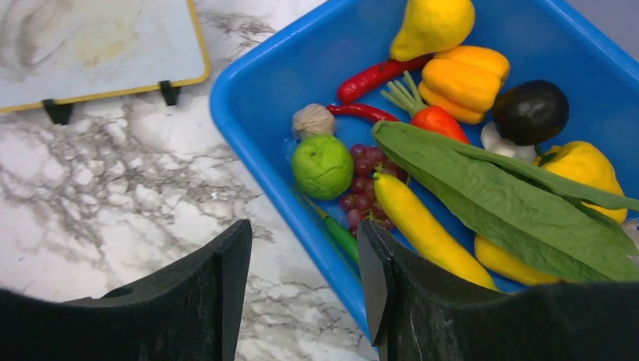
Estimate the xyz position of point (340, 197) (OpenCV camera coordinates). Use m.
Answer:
(0.023, 0.018, 0.370)

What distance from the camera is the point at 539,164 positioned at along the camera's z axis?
1.118 feet

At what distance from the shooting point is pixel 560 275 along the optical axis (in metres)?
0.26

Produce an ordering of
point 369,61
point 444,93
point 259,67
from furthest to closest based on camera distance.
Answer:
1. point 369,61
2. point 444,93
3. point 259,67

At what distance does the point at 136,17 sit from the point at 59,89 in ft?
0.45

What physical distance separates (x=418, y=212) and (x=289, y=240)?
14.6 centimetres

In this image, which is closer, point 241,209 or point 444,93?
point 444,93

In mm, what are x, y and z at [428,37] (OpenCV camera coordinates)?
(109, -142, 336)

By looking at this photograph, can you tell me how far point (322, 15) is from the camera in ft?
1.00

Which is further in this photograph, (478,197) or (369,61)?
(369,61)

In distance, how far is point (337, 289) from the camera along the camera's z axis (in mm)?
244

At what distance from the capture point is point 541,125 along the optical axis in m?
0.31

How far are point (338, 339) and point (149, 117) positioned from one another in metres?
0.35

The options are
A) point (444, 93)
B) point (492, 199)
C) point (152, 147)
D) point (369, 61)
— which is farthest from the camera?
point (152, 147)

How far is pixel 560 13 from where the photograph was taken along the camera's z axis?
0.949 feet

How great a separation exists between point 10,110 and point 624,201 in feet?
2.13

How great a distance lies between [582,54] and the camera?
11.42 inches

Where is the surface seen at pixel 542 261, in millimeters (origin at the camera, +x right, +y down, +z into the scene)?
(180, 65, 268)

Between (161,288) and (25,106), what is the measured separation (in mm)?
493

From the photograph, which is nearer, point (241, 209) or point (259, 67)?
point (259, 67)

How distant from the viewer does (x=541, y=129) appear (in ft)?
1.03

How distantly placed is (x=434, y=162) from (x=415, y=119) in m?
0.07

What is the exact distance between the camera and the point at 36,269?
39.1 centimetres
